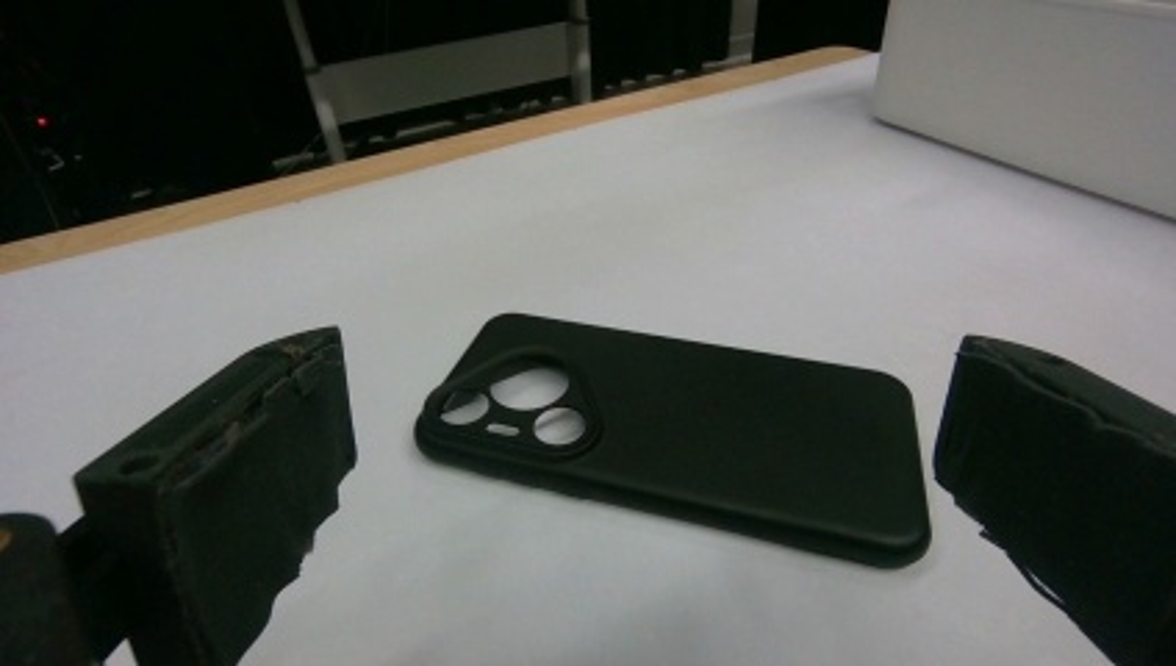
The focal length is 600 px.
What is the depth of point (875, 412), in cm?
20.4
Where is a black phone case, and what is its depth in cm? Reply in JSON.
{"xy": [750, 442], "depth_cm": 19.6}
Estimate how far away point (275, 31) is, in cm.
146.3
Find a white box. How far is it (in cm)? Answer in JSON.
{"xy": [1027, 79], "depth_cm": 33.8}
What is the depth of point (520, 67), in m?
1.753
